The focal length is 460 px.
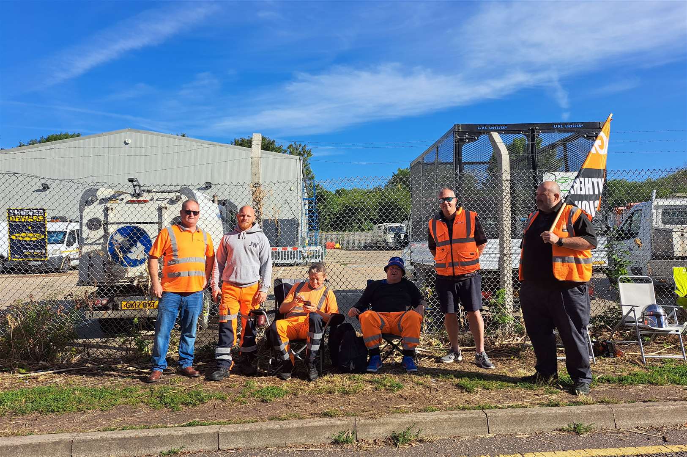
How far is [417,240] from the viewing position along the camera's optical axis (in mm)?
7672

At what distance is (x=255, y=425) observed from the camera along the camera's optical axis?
3367 millimetres

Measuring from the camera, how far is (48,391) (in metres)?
4.12

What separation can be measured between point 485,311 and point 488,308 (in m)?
0.09

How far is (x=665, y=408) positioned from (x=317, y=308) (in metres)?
3.09

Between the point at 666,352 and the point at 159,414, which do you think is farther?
the point at 666,352

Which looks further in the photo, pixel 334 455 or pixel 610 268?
pixel 610 268

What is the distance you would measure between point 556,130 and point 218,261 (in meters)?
5.28

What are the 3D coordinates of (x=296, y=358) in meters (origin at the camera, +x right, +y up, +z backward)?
(-0.47, -1.31, -4.66)

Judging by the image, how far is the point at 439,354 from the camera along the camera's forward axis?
17.0ft

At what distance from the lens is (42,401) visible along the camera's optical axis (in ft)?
12.7

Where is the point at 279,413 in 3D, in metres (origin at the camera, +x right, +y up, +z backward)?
(-0.50, -1.46, -3.62)

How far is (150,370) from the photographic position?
15.8 feet

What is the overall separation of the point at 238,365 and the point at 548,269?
3235 millimetres

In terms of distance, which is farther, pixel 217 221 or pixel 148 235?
pixel 217 221

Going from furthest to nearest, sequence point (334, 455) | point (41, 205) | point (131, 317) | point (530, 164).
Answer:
point (41, 205), point (530, 164), point (131, 317), point (334, 455)

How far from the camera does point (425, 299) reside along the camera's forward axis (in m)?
5.95

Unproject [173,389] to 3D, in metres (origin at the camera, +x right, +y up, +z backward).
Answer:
(-1.55, -1.47, -4.20)

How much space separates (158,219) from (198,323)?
1.62 meters

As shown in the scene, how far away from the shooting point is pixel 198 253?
182 inches

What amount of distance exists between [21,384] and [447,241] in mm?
4451

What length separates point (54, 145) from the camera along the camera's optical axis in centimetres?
2473

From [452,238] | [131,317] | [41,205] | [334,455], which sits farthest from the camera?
[41,205]
